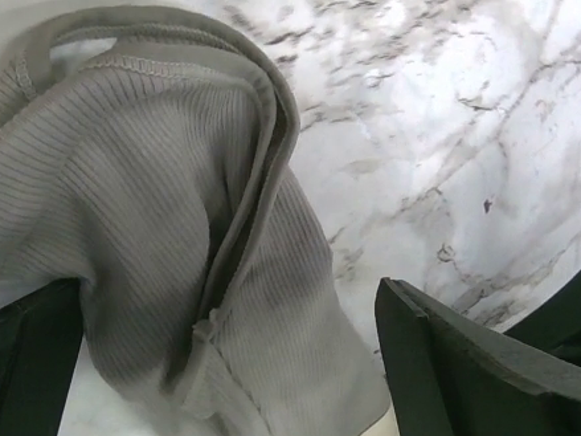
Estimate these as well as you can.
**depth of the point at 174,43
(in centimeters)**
13.4 centimeters.

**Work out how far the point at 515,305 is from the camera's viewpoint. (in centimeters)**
31.1 centimeters.

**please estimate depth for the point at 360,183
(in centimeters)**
20.2 centimeters.

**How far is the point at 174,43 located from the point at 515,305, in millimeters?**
258 millimeters.

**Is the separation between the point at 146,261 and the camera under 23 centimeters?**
Yes.

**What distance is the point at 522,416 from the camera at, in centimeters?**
7.4 centimeters.

